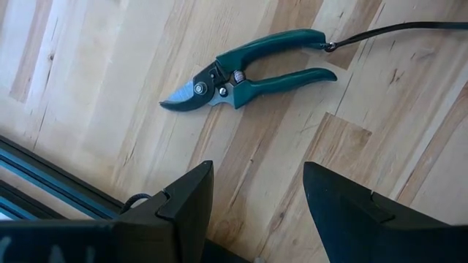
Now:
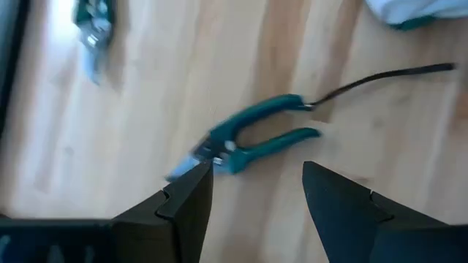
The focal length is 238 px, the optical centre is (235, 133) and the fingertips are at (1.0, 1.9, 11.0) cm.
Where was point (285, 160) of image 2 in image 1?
[293, 99]
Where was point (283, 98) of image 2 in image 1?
[304, 33]
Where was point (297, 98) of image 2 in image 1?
[319, 35]
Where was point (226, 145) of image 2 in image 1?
[233, 75]
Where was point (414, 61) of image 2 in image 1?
[453, 15]
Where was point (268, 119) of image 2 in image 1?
[283, 53]
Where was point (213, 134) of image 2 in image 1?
[221, 61]
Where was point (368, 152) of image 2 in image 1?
[377, 104]
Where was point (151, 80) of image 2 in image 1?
out of view
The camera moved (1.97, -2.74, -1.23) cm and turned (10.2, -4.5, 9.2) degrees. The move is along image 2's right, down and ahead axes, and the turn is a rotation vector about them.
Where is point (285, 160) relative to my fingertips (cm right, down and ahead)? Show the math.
In image 1: (293, 99)
Lens distortion: small
Without the rotation = (293, 99) rotated by (-10.2, 4.5, -9.2) degrees = (309, 131)
Parallax in y = 131 - 160 = -29 px
Pixels from centre = 131 - 133 = -2 px
Depth = (focal length * move down - pixels from centre * move ahead) / parallax = (238 * (-2.74) - (-2) * (-1.23)) / (-29) = (-652.12 - 2.46) / (-29) = -654.58 / (-29) = 22.6 cm
Right of the camera = (x - centre x) * depth / focal length = (285 - 235) * 22.6 / 238 = 4.7 cm
Down from the camera = (y - centre y) * depth / focal length = (160 - 133) * 22.6 / 238 = 2.6 cm
Offset = (right, down, depth) - fingertips = (4.7, 2.6, 22.6) - (1.0, 1.9, 11.0) = (3.7, 0.7, 11.6) cm
Between the fingers? no
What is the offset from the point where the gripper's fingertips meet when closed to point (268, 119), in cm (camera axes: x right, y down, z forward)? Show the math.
In image 1: (283, 53)
Lens distortion: small
Without the rotation = (283, 53) rotated by (-10.2, 4.5, -9.2) degrees = (290, 89)
Parallax in y = 89 - 119 = -30 px
Pixels from centre = 89 - 133 = -44 px
Depth = (focal length * move down - pixels from centre * move ahead) / parallax = (238 * (-2.74) - (-44) * (-1.23)) / (-30) = (-652.12 - 54.12) / (-30) = -706.24 / (-30) = 23.5 cm
Right of the camera = (x - centre x) * depth / focal length = (268 - 235) * 23.5 / 238 = 3.3 cm
Down from the camera = (y - centre y) * depth / focal length = (119 - 133) * 23.5 / 238 = -1.4 cm
Offset = (right, down, depth) - fingertips = (3.3, -1.4, 23.5) - (1.0, 1.9, 11.0) = (2.3, -3.3, 12.5) cm
Between the fingers? no
